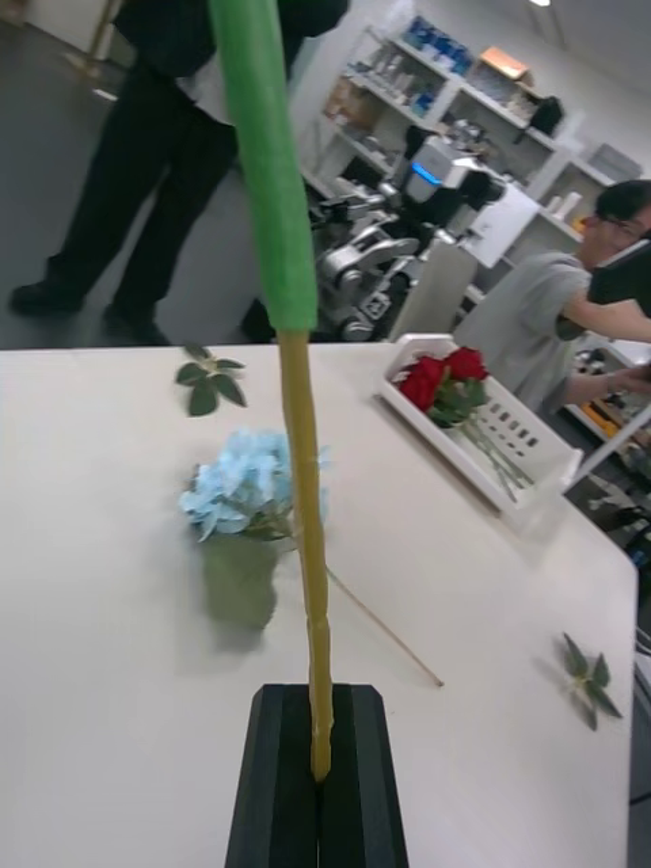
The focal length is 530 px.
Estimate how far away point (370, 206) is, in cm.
251.3
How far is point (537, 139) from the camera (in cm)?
535.9
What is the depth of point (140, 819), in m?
0.296
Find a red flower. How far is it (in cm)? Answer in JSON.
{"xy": [464, 362], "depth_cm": 100.5}
